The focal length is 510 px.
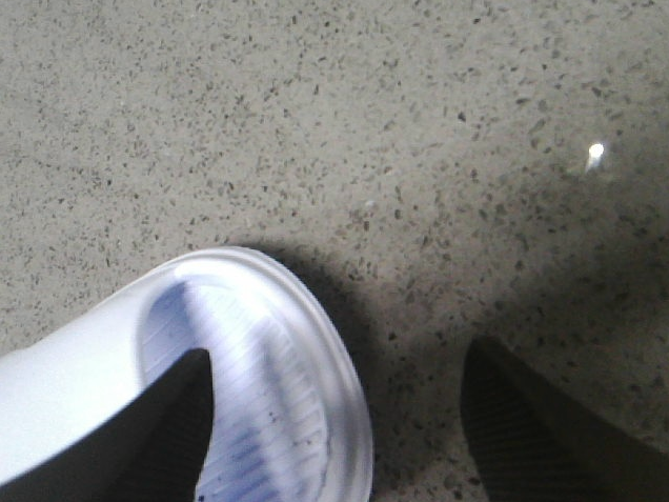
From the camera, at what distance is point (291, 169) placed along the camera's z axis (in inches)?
6.91

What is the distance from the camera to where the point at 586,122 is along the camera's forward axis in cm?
13.3

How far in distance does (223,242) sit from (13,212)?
0.442ft

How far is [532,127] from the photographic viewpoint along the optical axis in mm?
139

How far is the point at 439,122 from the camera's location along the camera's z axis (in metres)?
0.15

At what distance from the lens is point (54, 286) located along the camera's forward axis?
0.740ft

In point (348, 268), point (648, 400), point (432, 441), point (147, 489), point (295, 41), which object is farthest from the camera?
point (295, 41)

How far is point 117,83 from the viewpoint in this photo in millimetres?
232

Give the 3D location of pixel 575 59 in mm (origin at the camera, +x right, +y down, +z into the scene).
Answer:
(64, -51, 137)

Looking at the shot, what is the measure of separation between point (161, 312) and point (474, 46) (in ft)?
0.40

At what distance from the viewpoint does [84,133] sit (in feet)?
0.78

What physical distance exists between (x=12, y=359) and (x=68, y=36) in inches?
6.90

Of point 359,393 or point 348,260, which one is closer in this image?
point 359,393

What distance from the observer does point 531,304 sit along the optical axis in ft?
0.43

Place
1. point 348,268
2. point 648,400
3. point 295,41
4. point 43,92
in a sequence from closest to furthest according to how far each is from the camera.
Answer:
point 648,400 → point 348,268 → point 295,41 → point 43,92

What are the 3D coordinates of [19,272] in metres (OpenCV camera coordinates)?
(-0.144, 0.010, 0.240)

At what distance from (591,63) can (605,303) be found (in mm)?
63

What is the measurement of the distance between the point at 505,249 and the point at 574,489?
0.08m

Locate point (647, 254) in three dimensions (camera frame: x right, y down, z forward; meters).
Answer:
(0.073, 0.001, 0.121)

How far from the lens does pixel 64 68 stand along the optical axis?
0.837 ft

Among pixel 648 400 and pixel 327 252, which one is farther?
pixel 327 252

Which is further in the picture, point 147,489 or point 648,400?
point 648,400
